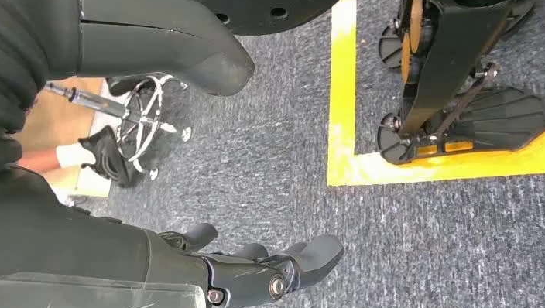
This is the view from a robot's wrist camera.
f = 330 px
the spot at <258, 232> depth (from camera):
79.0 cm
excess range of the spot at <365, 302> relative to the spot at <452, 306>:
8.5 cm
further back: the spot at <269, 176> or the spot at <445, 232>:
the spot at <269, 176>
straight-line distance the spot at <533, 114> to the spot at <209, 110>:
81.6 cm
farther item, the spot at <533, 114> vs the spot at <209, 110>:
the spot at <209, 110>
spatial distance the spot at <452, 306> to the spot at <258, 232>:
41.8 cm
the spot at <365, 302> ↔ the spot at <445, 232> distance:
18.1 cm
